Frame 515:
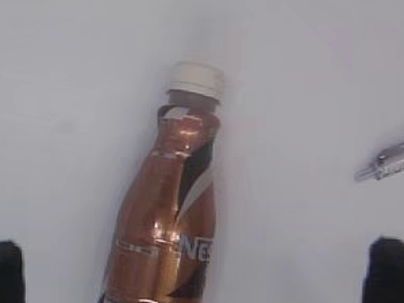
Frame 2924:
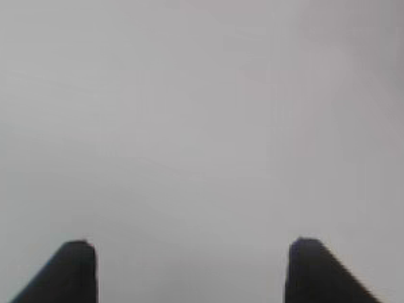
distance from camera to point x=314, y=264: 107 mm
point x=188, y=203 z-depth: 387 mm
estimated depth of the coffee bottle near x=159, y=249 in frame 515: 361 mm
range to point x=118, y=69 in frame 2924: 376 mm
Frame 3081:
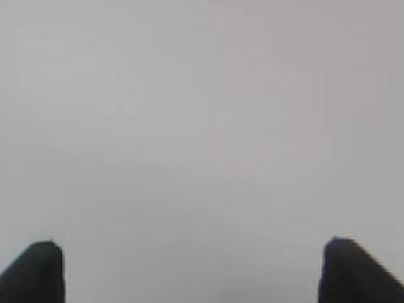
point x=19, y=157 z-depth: 378 mm
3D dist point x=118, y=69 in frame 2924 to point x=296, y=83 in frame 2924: 106 mm
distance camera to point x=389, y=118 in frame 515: 421 mm
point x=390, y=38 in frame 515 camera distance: 422 mm
